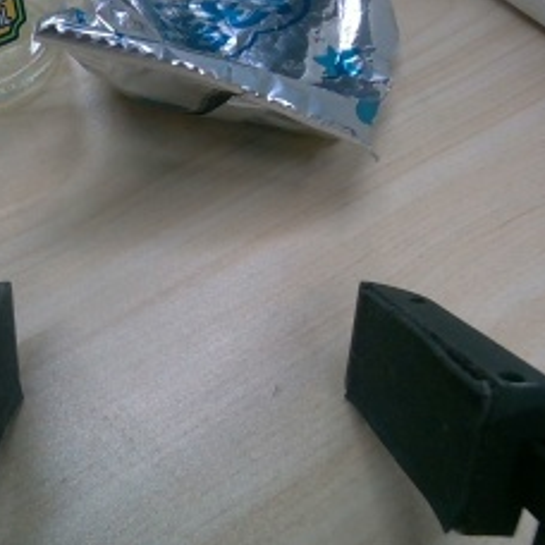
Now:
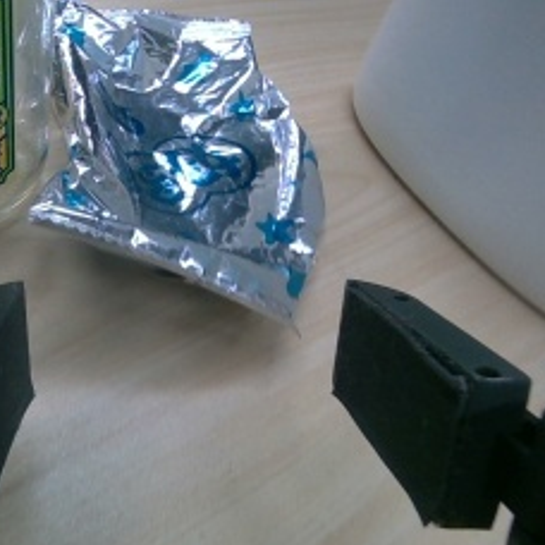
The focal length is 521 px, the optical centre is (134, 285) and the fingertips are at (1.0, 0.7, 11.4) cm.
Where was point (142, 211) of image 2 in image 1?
[174, 44]
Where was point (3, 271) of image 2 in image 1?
[30, 143]
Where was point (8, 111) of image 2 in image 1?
out of view
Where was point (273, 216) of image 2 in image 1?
[335, 48]
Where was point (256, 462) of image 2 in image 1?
[336, 311]
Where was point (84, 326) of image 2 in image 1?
[124, 187]
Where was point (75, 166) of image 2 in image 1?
[91, 2]
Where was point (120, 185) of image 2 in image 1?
[148, 25]
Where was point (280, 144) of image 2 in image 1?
out of view
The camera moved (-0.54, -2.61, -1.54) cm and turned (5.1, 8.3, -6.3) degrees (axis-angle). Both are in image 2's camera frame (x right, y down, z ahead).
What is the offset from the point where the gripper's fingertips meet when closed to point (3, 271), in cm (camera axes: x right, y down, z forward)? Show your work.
Match in image 1: (30, 143)
Lens distortion: small
With the camera's turn undone = (30, 143) rotated by (-5.1, -8.3, 6.3) degrees = (-34, 173)
Shift in y = 173 − 271 = -98 px
Pixels from centre = 173 − 285 = -112 px
Depth = (focal length × move down − pixels from centre × move ahead) ÷ shift = (521 × (-2.61) − (-112) × (-1.54)) ÷ (-98) = (-1359.81 − 172.48) ÷ (-98) = -1532.29 ÷ (-98) = 15.6 cm
Right of the camera = (x − centre x) × depth ÷ focal length = (3 − 134) × 15.6 ÷ 521 = -3.9 cm
Down from the camera = (y − centre y) × depth ÷ focal length = (271 − 285) × 15.6 ÷ 521 = -0.4 cm
Offset = (right, down, depth) − fingertips = (-3.9, -0.4, 15.6) − (1.0, 0.7, 11.4) = (-4.9, -1.1, 4.2) cm
Would closing now pinch that exact spot? no
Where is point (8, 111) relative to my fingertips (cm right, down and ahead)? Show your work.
Match in image 1: out of view, so can't triangulate
Depth ≈ 12.7 cm
Right of the camera = (x − centre x) × depth ÷ focal length = (8 − 134) × 12.7 ÷ 521 = -3.1 cm
Down from the camera = (y − centre y) × depth ÷ focal length = (111 − 285) × 12.7 ÷ 521 = -4.2 cm
Offset = (right, down, depth) − fingertips = (-3.1, -4.2, 12.7) − (1.0, 0.7, 11.4) = (-4.1, -4.9, 1.3) cm
Would closing now pinch that exact spot? no
